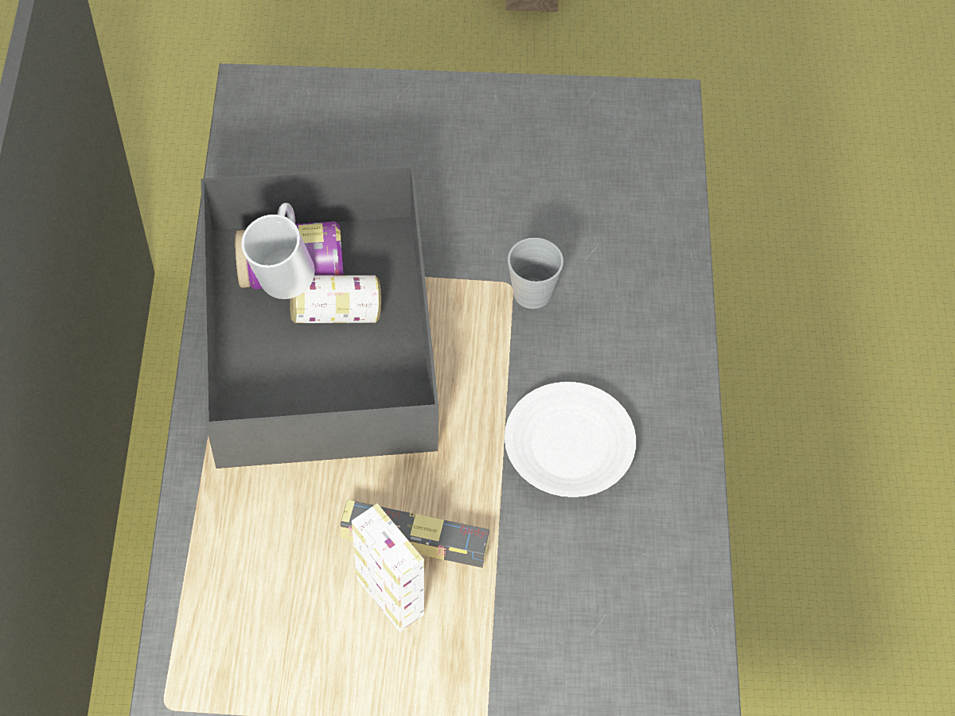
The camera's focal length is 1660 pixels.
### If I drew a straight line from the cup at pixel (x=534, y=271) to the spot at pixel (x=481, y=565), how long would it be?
The distance of the cup at pixel (x=534, y=271) from the spot at pixel (x=481, y=565) is about 0.47 m.

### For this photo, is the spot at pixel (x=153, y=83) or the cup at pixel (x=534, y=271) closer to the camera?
Between the cup at pixel (x=534, y=271) and the spot at pixel (x=153, y=83), the nearer to the camera turns out to be the cup at pixel (x=534, y=271).

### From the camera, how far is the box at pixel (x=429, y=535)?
The box at pixel (x=429, y=535) is at a depth of 2.14 m.

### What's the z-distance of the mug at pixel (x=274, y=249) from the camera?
As far as I can tell, the mug at pixel (x=274, y=249) is 2.30 m from the camera.

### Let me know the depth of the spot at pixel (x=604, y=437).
Along the camera's viewing axis, the spot at pixel (x=604, y=437) is 2.26 m out.

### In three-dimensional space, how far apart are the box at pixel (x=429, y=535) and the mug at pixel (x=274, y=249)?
A straight line from the box at pixel (x=429, y=535) to the mug at pixel (x=274, y=249) would be 0.47 m long.

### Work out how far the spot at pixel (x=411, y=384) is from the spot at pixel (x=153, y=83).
Measured in 3D, the distance from the spot at pixel (x=411, y=384) to the spot at pixel (x=153, y=83) is 1.35 m.

